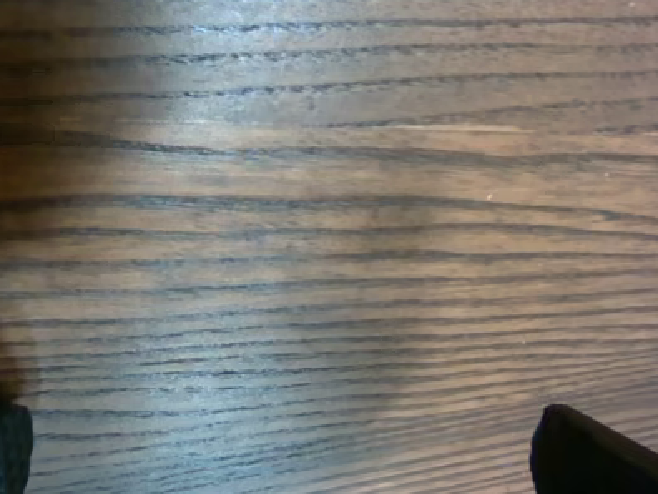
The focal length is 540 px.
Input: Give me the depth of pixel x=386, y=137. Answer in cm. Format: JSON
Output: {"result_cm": 10.8}
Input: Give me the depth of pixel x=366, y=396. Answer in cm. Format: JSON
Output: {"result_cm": 13.0}
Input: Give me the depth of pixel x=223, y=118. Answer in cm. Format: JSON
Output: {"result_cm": 9.4}
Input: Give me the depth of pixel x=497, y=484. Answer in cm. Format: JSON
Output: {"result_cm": 16.2}
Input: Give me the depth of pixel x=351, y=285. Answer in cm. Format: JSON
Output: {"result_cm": 11.7}
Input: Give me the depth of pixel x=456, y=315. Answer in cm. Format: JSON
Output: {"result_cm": 13.2}
